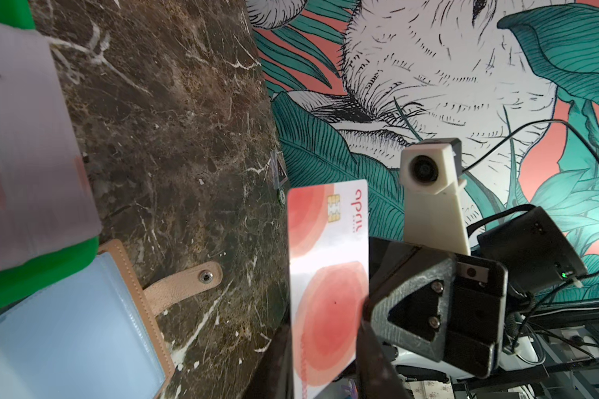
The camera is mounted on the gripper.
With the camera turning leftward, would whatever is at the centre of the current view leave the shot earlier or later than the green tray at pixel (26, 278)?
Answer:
earlier
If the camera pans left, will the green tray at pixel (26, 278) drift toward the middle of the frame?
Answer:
yes
